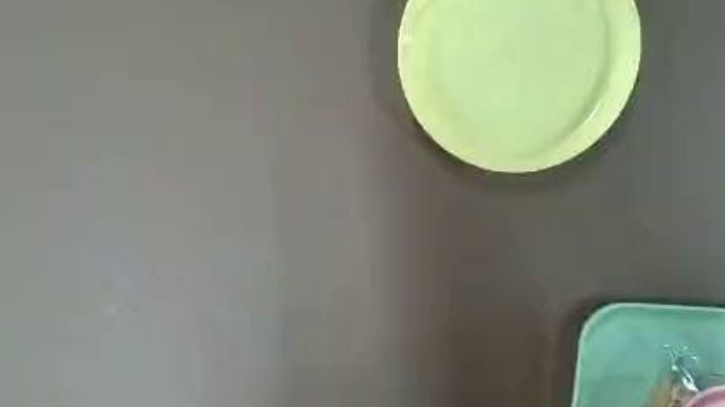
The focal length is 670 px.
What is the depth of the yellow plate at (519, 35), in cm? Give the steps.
Physical size ≈ 18.5 cm
Edge pixels: (398, 47), (639, 47)
Apparent size = 639 - 398 = 241 px
Distance = focal length · physical size / apparent size = 670 · 18.5 / 241 = 51.4 cm
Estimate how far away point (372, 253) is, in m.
0.55
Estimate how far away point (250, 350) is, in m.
0.56
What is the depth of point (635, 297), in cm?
55.2
